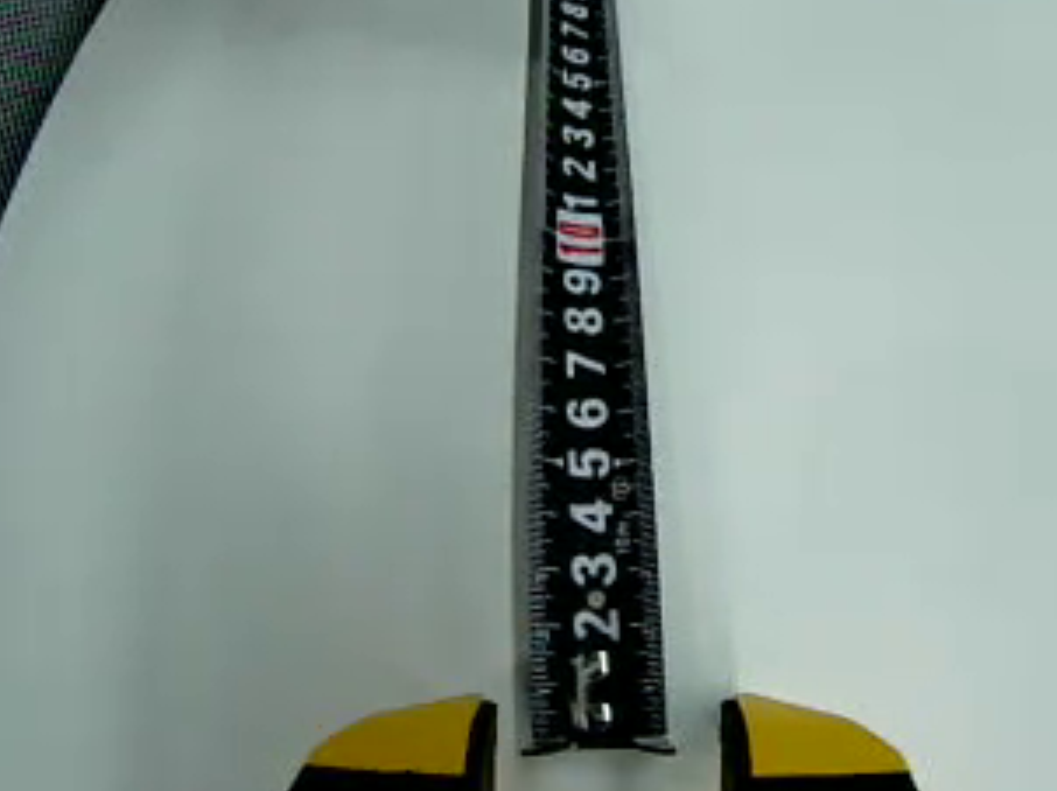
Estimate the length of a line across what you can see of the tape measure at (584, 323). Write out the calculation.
Real span ~ 2.3 cm
Edge pixels: (526, 325), (638, 323)
Span in pixels = sqrt((638 - 526)**2 + (325 - 323)**2) = 112 px
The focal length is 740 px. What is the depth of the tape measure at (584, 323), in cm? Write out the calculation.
Distance from the camera = focal length * real span / span in pixels = 740 * 2.3 / 112 = 15.2 cm
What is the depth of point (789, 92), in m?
0.189
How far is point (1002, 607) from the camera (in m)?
0.133
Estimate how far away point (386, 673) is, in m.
0.131
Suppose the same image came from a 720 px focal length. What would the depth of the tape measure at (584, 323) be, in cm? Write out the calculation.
Distance from the camera = focal length * real span / span in pixels = 720 * 2.3 / 112 = 14.8 cm
